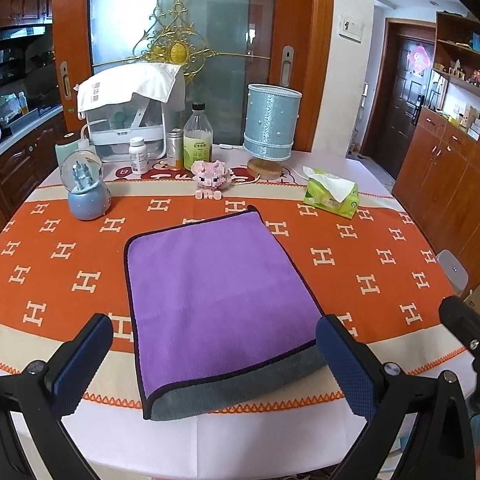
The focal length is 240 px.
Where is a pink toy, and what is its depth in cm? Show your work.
Position in the image: (212, 178)
Endpoints: (210, 198), (211, 162)
Apparent size = sqrt((211 - 210)^2 + (198 - 162)^2) = 36 px
True size ≈ 8.4 cm
Depth = focal length * true size / apparent size = 240 * 8.4 / 36 = 56.0 cm
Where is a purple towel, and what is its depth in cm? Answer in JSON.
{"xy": [223, 306], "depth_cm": 36.1}
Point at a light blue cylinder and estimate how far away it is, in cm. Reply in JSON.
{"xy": [273, 107], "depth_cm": 48.5}
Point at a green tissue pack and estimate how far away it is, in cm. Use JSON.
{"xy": [326, 192], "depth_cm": 50.6}
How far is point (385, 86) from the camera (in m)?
2.00
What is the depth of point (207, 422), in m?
0.24
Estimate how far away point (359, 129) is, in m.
2.54
